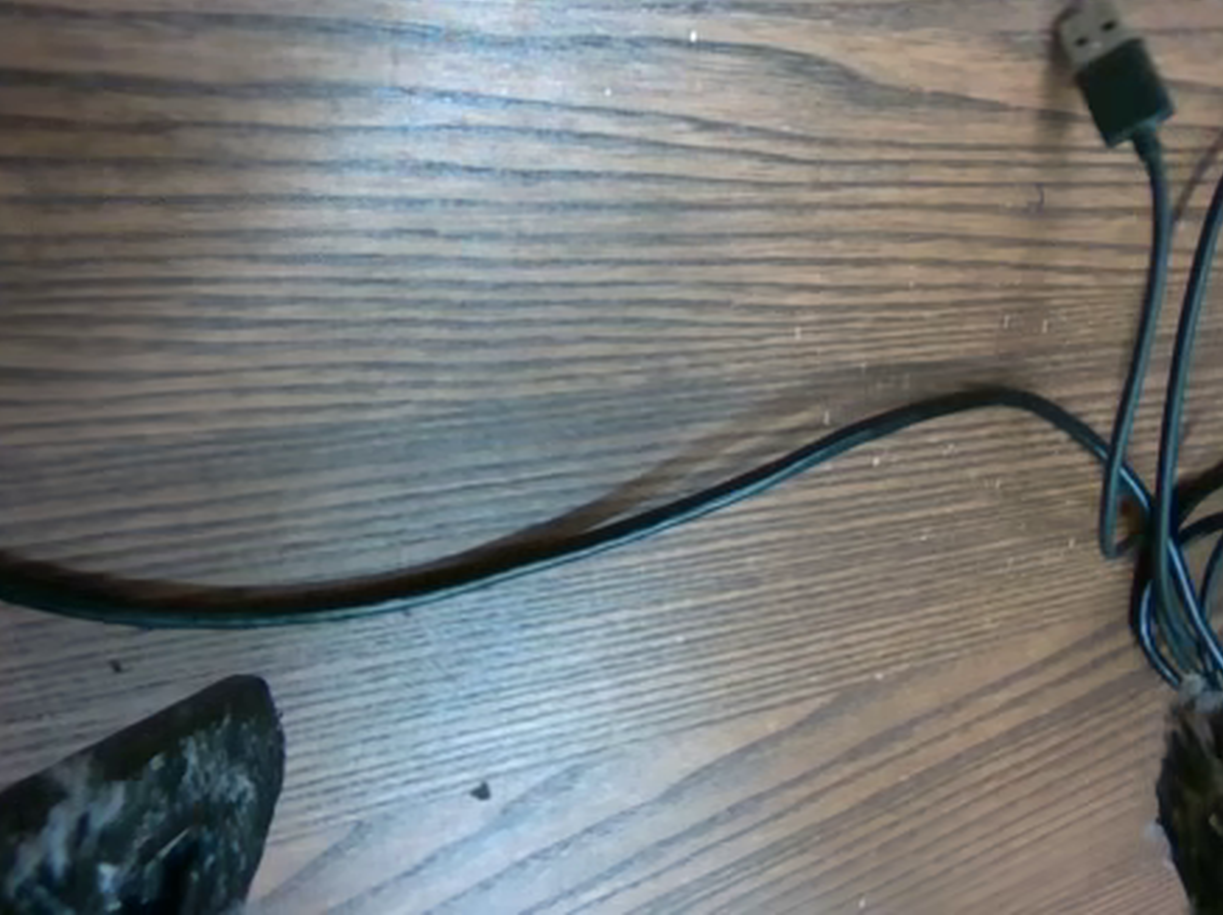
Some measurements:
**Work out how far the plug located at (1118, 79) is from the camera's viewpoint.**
20.1 centimetres

